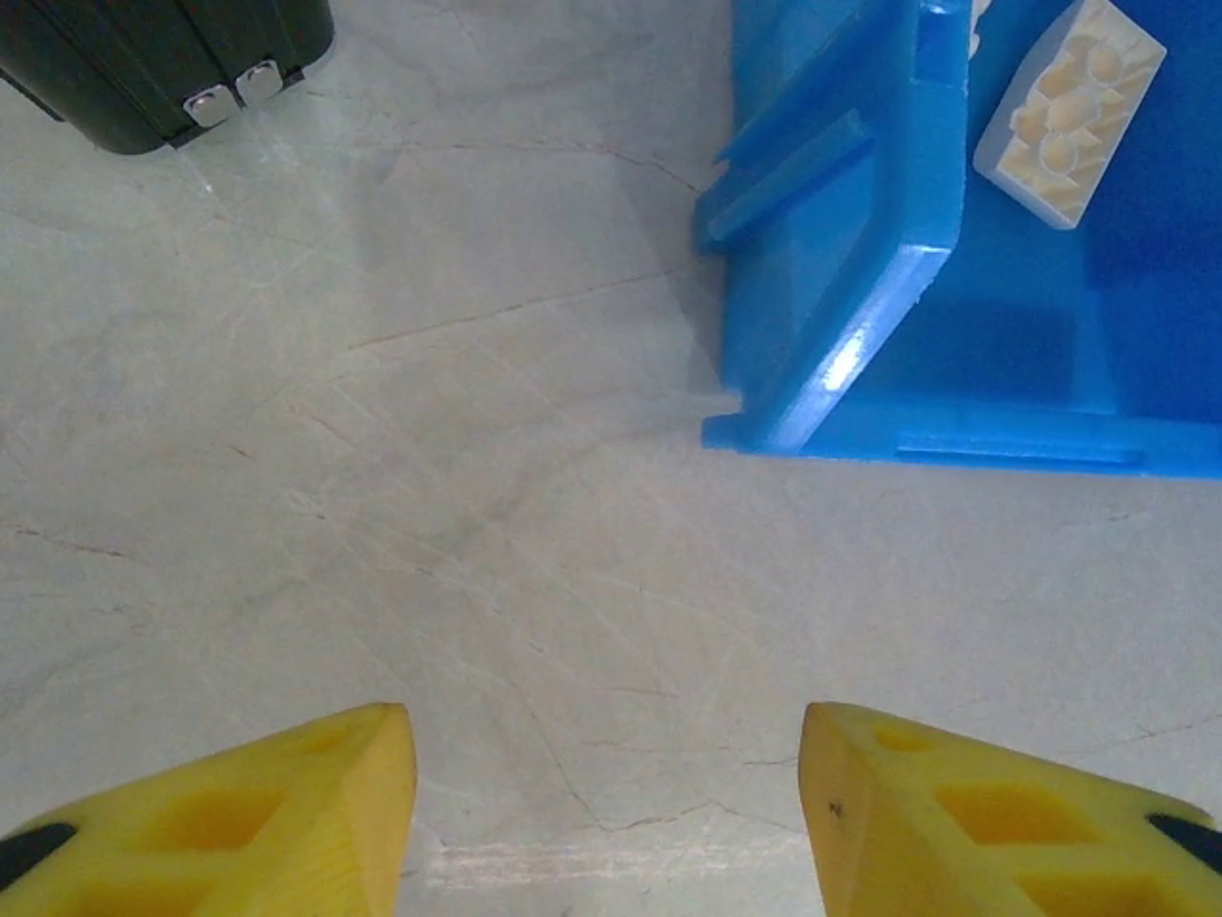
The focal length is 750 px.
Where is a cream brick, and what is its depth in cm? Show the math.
Position in the image: (1070, 86)
Opposite edges: (1014, 79), (1124, 136)
Apparent span = √((1124 - 1014)² + (136 - 79)²) = 124 px
Real span ≈ 3.7 cm
Depth = focal length · real span / apparent span = 750 · 3.7 / 124 = 22.4 cm
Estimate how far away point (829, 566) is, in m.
0.239
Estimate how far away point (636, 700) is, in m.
0.227
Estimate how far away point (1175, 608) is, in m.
0.268
